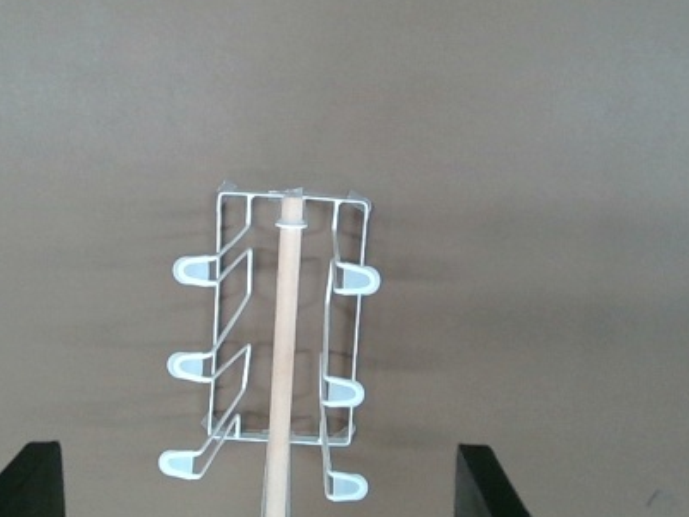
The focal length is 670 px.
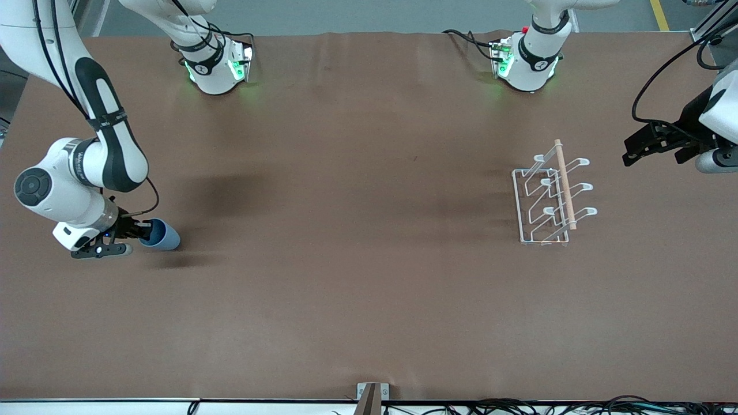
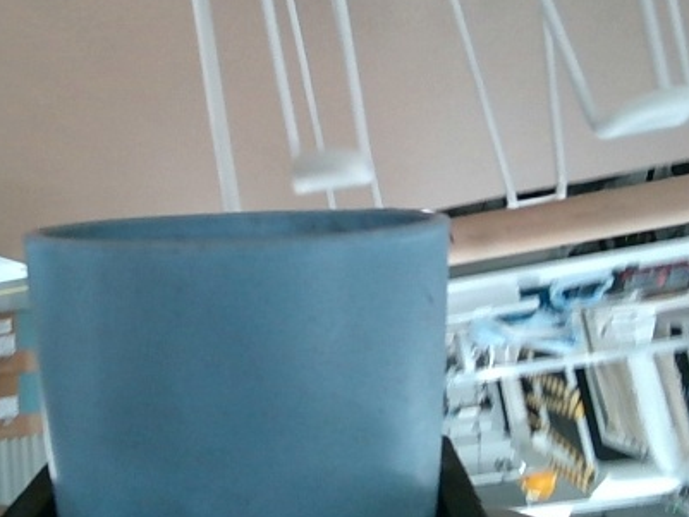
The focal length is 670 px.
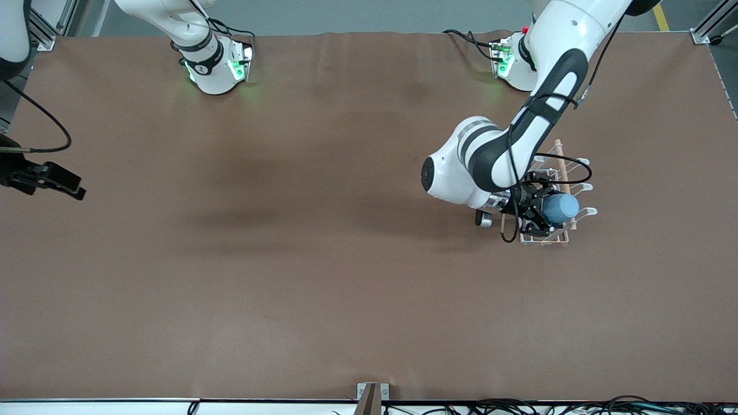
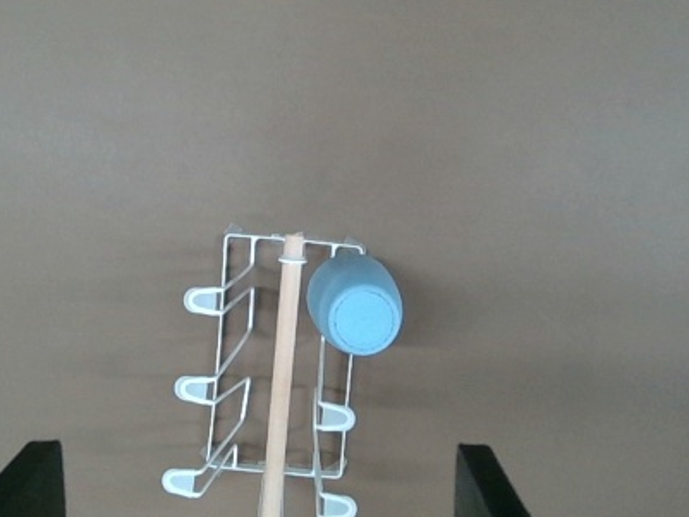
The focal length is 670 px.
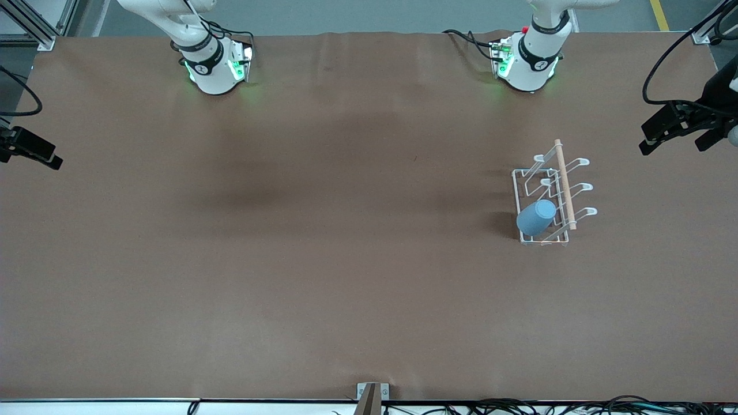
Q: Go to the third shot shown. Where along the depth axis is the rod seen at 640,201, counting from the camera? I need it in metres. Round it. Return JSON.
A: {"answer_m": 0.20}
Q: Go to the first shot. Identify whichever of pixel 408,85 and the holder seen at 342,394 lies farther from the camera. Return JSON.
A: {"answer": "pixel 408,85"}
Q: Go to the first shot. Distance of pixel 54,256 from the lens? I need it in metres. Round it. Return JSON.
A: {"answer_m": 0.59}
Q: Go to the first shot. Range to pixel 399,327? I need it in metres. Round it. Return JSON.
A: {"answer_m": 0.62}
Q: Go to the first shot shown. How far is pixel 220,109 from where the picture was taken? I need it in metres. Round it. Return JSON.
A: {"answer_m": 0.57}
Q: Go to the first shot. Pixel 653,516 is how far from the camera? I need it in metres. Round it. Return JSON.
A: {"answer_m": 0.67}
